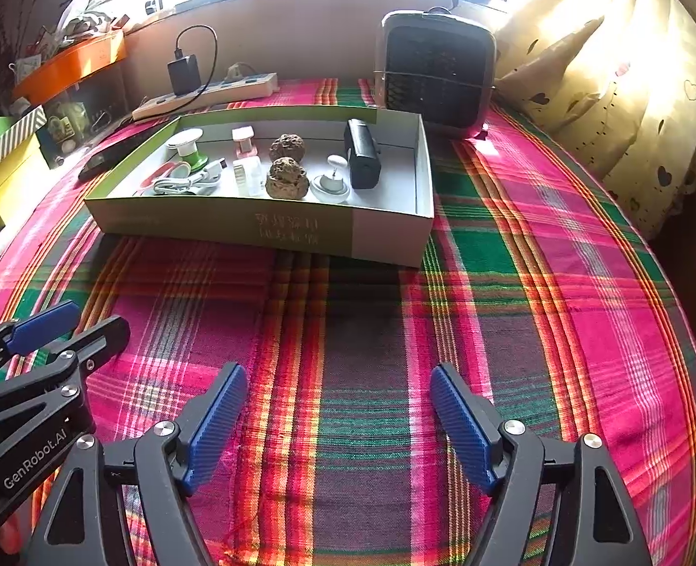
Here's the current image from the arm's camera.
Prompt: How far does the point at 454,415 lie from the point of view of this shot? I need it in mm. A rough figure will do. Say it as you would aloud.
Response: eighty-eight millimetres

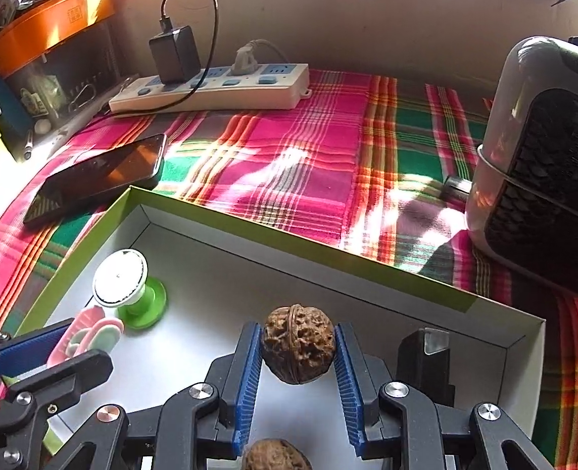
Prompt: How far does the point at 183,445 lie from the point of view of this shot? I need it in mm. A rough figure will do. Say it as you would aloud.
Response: fifty-six millimetres

